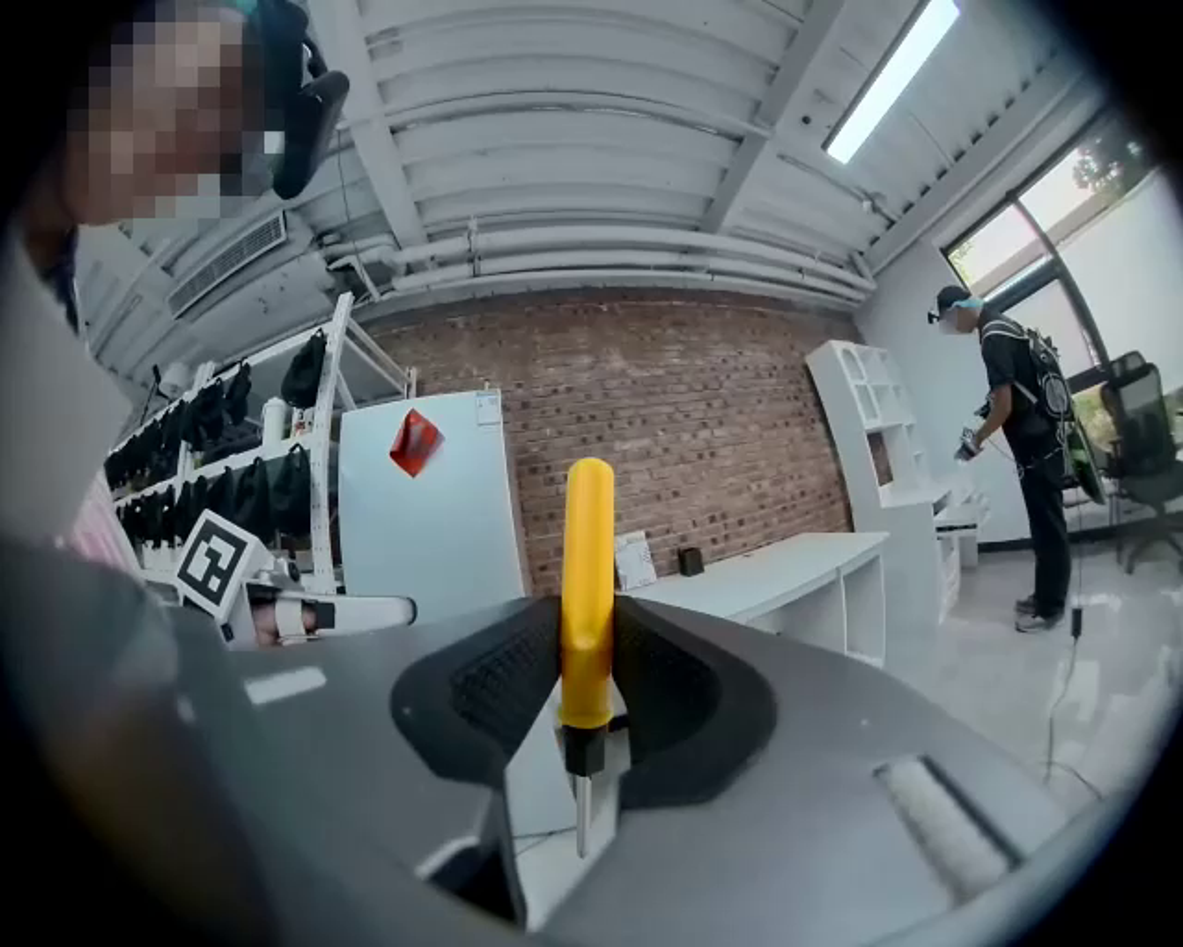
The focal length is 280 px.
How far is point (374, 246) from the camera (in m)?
1.09
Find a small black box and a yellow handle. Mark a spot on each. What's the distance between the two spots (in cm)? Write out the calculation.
Small black box: pixel (688, 557), depth ≈ 126.0 cm
Yellow handle: pixel (585, 637), depth ≈ 9.8 cm
Gap across the image ≈ 59.1 cm
Depth gap = 126.0 − 9.8 = 116.2 cm
Distance = √(gap across the image² + depth gap²) = √(59.1² + 116.2²) = 130.4 cm
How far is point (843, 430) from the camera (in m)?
1.52
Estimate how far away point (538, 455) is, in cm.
141.5
